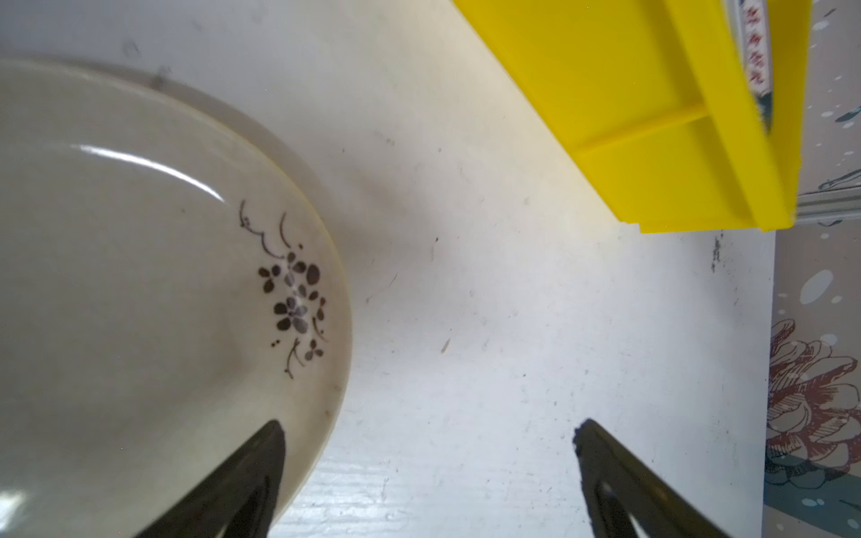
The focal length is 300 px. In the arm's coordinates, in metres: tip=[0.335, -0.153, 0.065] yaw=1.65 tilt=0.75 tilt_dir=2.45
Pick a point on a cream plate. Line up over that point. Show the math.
Cream plate: at (175, 307)
Spot straight below the gripper: (362, 387)
Gap right in the image ≈ -0.067 m
Gap up in the image ≈ 0.037 m
Image right, in the arm's axes = (cos(yaw), sin(yaw)) = (cos(1.65), sin(1.65)) = (-0.079, 0.997)
Image up, in the arm's axes = (-sin(yaw), cos(yaw)) = (-0.997, -0.079)
Move = gap right × image right + gap up × image up = -0.067 × (-0.079, 0.997) + 0.037 × (-0.997, -0.079) = (-0.032, -0.070) m
Target = tip + move = (0.335, -0.153) + (-0.032, -0.070) = (0.303, -0.223) m
Distance to move = √((-0.032)² + (-0.070)²) = 0.077 m
Lined up before moving (within 0.02 m)? 0.077 ≥ 0.02, so no
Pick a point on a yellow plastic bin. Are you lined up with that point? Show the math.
Yellow plastic bin: at (629, 73)
Spot straight below the gripper: (362, 387)
Gap right in the image ≈ 0.121 m
Gap up in the image ≈ 0.147 m
Image right, in the arm's axes = (cos(yaw), sin(yaw)) = (cos(1.65), sin(1.65)) = (-0.079, 0.997)
Image up, in the arm's axes = (-sin(yaw), cos(yaw)) = (-0.997, -0.079)
Move = gap right × image right + gap up × image up = 0.121 × (-0.079, 0.997) + 0.147 × (-0.997, -0.079) = (-0.156, 0.109) m
Target = tip + move = (0.335, -0.153) + (-0.156, 0.109) = (0.179, -0.044) m
Distance to move = √((-0.156)² + 0.109²) = 0.190 m
Lined up (within 0.02 m)? 0.190 ≥ 0.02, so no
